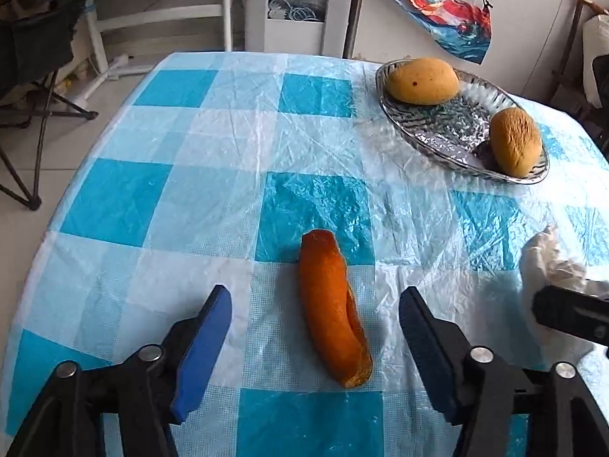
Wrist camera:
Q1. Which is horizontally closer to the image's right edge, the white tissue @ (541, 264) or the carrot @ (331, 314)?
A: the carrot
B: the white tissue
A1. B

Q2. If the white tissue @ (541, 264) and the carrot @ (331, 314) traded places, would the carrot @ (331, 314) end up to the right or left of the white tissue @ (541, 264)?
A: right
B: left
A2. A

